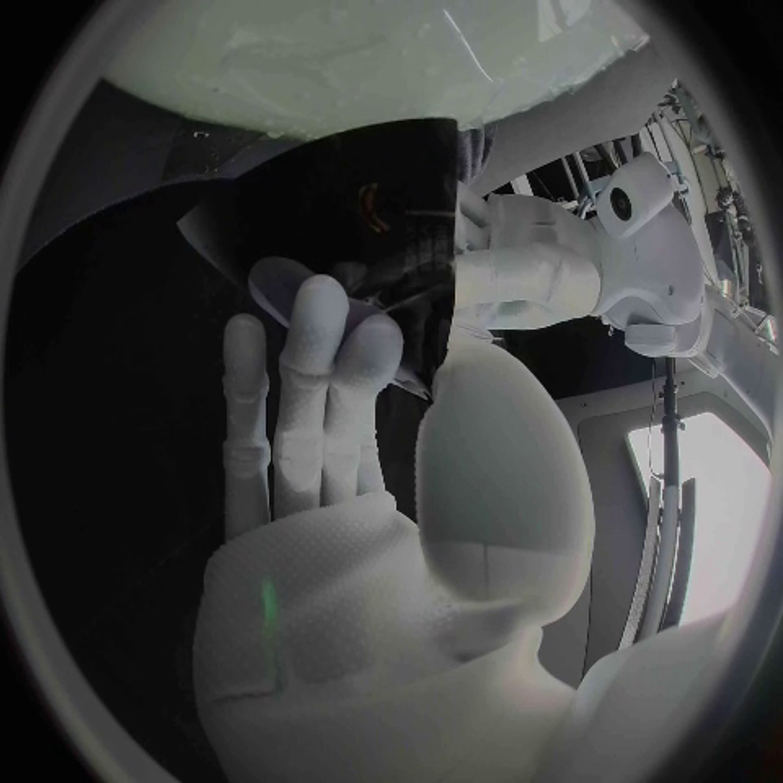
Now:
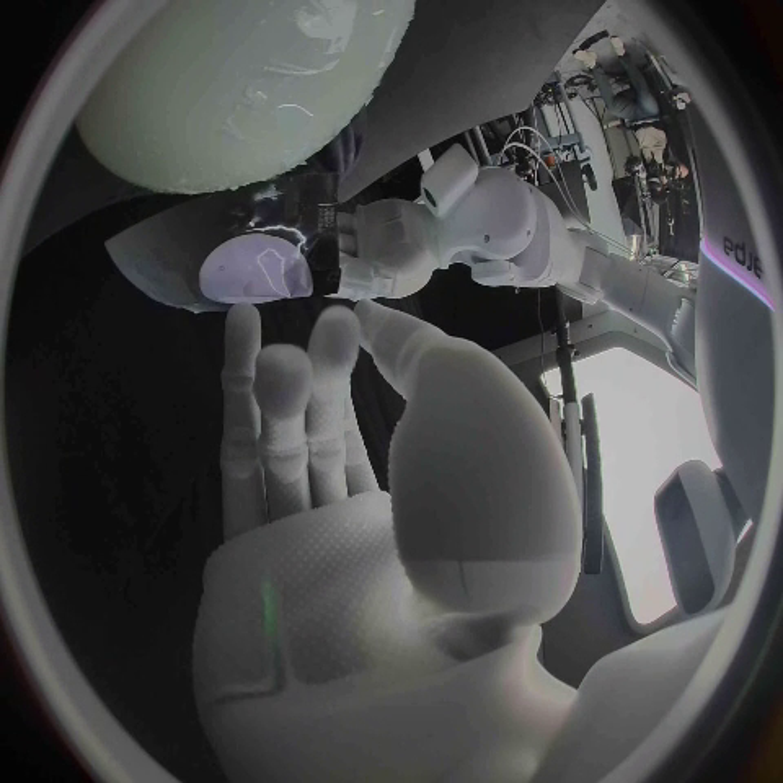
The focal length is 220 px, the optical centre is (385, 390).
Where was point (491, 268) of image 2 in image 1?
[652, 336]
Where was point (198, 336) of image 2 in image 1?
[281, 339]
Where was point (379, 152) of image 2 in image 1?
[489, 166]
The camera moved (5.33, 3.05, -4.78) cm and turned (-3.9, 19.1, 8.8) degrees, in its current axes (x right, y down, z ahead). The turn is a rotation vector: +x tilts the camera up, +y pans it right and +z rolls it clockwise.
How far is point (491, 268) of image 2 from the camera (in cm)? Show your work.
Match in image 1: (652, 336)
Lens distortion: too large to triangulate
Depth by eye ≈ 20.4 cm
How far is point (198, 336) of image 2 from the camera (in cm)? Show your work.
Match in image 1: (281, 339)
Lens distortion: too large to triangulate
Depth by eye ≈ 42.5 cm
